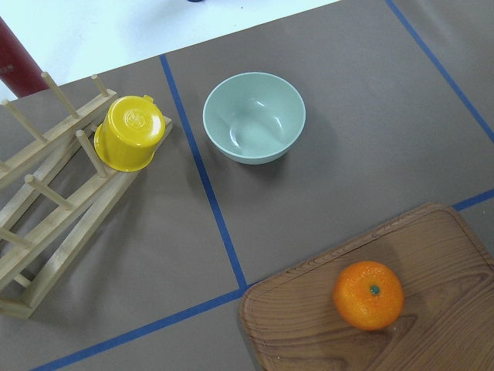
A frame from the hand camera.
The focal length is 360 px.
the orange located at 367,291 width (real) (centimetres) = 7
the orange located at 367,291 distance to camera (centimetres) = 36
